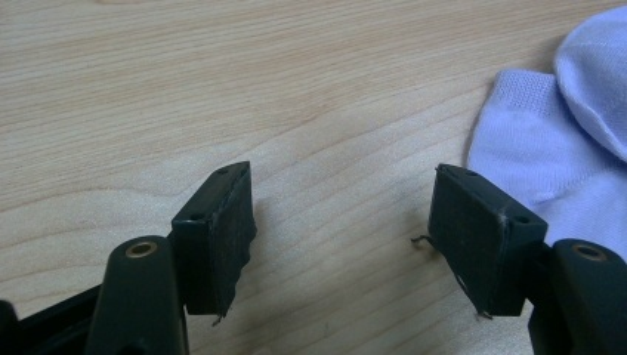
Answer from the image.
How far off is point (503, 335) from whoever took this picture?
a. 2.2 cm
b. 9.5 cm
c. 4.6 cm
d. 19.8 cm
b
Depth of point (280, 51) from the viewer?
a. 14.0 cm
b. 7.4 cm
a
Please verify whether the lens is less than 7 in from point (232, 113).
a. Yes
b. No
a
